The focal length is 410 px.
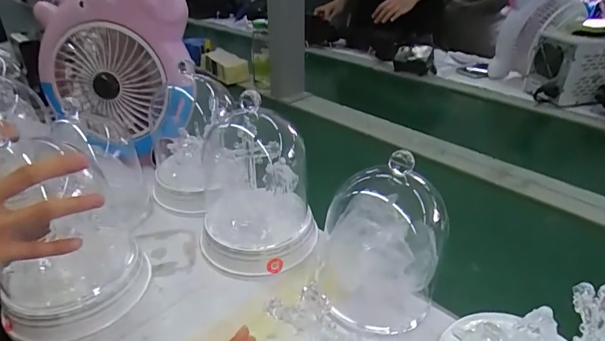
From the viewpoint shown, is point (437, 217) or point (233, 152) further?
point (233, 152)

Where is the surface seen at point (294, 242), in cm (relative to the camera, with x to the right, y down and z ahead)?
(-1.0, 8.7, 49.9)

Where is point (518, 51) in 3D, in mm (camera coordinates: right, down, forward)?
(572, -314, 1096)

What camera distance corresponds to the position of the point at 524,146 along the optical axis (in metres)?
1.079

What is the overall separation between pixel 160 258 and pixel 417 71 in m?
0.826

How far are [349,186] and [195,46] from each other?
102.6 centimetres

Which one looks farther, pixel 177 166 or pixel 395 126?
pixel 395 126

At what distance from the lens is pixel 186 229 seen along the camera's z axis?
1.887 ft

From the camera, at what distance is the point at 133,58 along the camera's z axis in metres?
0.713

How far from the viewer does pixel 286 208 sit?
1.751 feet

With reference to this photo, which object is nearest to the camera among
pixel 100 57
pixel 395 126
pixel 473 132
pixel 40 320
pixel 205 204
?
pixel 40 320

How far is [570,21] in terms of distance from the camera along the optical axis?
0.969 metres

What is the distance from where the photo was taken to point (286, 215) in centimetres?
52.5

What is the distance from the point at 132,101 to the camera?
0.687 metres

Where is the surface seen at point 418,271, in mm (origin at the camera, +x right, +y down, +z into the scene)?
(121, 105, 432)

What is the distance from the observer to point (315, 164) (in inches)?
35.30

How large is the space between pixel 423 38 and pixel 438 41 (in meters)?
0.262

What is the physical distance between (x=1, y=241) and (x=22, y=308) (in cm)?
11.9

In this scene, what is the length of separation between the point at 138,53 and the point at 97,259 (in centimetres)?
38.5

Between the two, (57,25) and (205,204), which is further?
(57,25)

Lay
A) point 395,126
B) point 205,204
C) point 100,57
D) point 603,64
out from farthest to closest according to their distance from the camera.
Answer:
point 603,64 > point 395,126 > point 100,57 > point 205,204

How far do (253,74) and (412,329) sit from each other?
2.541 ft

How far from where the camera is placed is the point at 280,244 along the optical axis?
49.2 cm
